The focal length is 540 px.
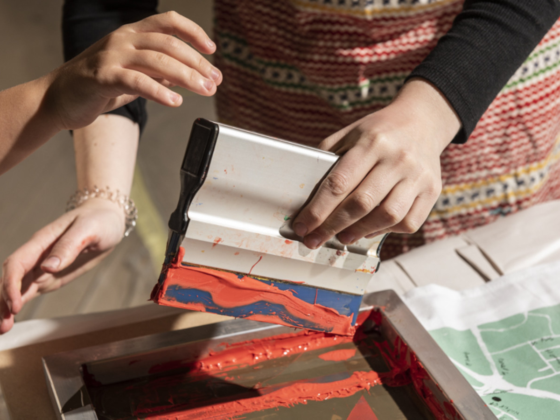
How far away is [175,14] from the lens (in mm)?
404

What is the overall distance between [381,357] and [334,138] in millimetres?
223

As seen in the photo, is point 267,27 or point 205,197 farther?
point 267,27

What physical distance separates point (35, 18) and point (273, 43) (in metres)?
1.22

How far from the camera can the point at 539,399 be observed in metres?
0.49

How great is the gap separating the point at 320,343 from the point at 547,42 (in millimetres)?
503

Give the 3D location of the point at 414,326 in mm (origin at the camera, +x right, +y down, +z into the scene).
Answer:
(133, 116, 533)

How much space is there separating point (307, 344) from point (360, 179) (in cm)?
19

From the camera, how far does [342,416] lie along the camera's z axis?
18.4 inches

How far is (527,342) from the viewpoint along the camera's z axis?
55 centimetres

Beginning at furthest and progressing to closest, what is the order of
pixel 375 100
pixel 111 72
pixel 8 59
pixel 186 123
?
pixel 186 123 > pixel 8 59 > pixel 375 100 > pixel 111 72

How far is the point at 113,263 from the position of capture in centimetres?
162

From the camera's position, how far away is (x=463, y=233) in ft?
2.42

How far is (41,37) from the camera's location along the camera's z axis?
168 centimetres

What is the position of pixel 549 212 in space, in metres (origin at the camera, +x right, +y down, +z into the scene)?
(0.37, 0.00, 0.73)

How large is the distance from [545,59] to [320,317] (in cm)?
50

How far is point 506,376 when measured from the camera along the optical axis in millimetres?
520

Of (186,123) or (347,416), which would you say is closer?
(347,416)

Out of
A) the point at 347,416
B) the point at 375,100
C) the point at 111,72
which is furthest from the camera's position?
the point at 375,100

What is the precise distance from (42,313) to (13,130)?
115 centimetres

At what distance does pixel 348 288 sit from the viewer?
482 mm

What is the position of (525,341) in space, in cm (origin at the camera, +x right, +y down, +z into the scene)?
(26, 14, 55)

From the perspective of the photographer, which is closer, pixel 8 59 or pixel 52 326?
pixel 52 326
